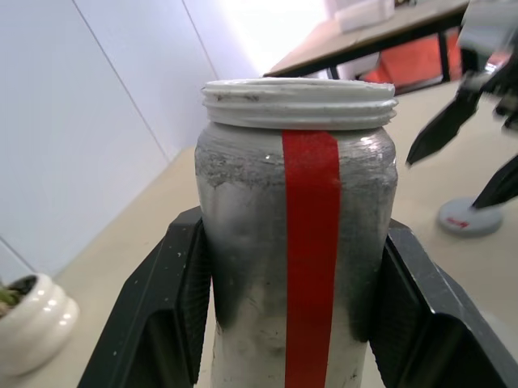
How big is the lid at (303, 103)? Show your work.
Actual size: about 3.9 cm
Endpoints: (204, 101), (394, 106)
Size in pixels = sqrt((394 - 204)^2 + (106 - 101)^2) = 190 px
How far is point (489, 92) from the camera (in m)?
0.219
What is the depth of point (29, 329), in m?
0.378
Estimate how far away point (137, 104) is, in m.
0.724
